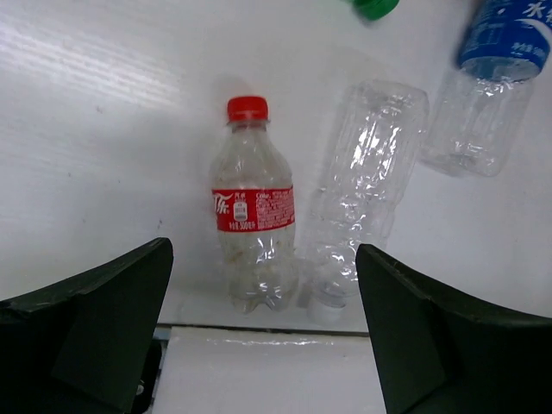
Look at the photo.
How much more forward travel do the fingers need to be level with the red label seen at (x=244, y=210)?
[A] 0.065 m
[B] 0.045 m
A
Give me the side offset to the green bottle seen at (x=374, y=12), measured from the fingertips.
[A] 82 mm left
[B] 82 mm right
B
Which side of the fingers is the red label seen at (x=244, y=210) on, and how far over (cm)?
1.6 cm left
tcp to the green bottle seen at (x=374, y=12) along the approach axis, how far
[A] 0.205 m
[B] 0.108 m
A
